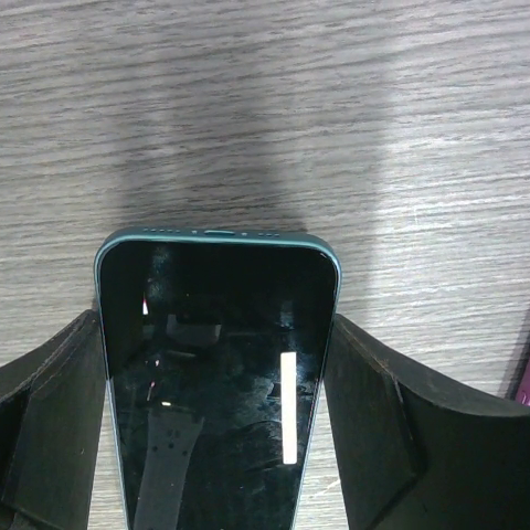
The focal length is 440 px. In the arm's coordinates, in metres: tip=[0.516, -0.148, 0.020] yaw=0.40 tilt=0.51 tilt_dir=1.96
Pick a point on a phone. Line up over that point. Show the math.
Phone: pixel (218, 317)
Spot straight below the gripper: (217, 320)
Gap right in the picture: about 0.000 m
Gap up in the picture: about 0.010 m
Picture right, in the arm's axes = (cos(yaw), sin(yaw)) = (cos(0.40), sin(0.40)) = (0.921, 0.389)
Picture up, in the arm's axes = (-sin(yaw), cos(yaw)) = (-0.389, 0.921)
Move = gap right * picture right + gap up * picture up = 0.000 * (0.921, 0.389) + 0.010 * (-0.389, 0.921) = (-0.004, 0.009) m
New position = tip + move = (0.516, -0.148) + (-0.004, 0.009) = (0.512, -0.139) m
Distance to move = sqrt((-0.004)^2 + 0.009^2) = 0.010 m
Lined up before moving (within 0.02 m)? 0.010 < 0.02, so yes
